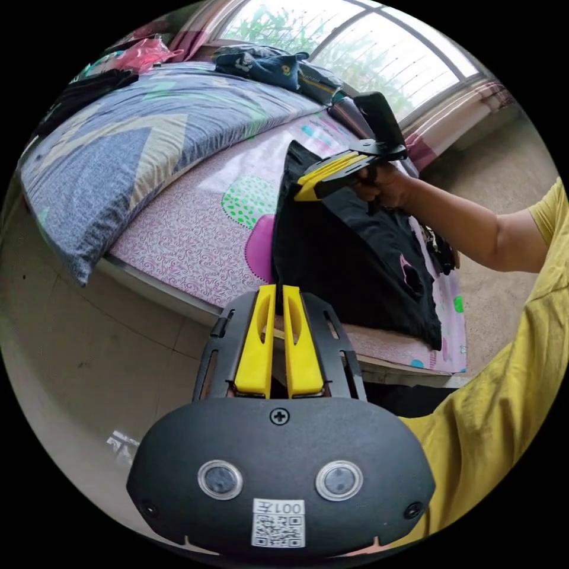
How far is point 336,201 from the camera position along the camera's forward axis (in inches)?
14.45

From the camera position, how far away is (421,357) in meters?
0.413

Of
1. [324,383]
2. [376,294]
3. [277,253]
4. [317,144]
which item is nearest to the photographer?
[324,383]

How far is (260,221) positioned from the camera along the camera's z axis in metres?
0.241

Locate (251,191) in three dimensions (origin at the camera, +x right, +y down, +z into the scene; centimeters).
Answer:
(-6.1, -16.8, 25.1)

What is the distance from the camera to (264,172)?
11.13 inches

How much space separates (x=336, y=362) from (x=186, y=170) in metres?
0.299

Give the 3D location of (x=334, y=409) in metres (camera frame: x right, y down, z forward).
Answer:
(0.017, 0.042, 0.048)

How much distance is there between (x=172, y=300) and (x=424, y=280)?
2.723ft

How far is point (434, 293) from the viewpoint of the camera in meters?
0.649

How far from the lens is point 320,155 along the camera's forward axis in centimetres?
44.2

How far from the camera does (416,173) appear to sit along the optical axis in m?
1.088

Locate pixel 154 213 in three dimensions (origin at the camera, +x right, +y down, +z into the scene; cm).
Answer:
(-17.5, -10.2, 16.3)

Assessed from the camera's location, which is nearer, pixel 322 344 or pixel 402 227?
pixel 322 344

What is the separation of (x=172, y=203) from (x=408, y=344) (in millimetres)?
598

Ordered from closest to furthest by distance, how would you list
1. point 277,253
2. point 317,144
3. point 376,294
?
point 277,253 → point 376,294 → point 317,144

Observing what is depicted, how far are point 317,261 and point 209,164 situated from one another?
0.259 metres

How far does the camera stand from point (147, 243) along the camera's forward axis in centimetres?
15.3

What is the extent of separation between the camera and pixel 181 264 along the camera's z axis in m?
0.169

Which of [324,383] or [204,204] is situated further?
[204,204]

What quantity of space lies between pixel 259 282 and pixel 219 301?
58 mm

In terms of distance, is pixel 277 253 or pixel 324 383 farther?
pixel 277 253

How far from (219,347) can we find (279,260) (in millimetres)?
168
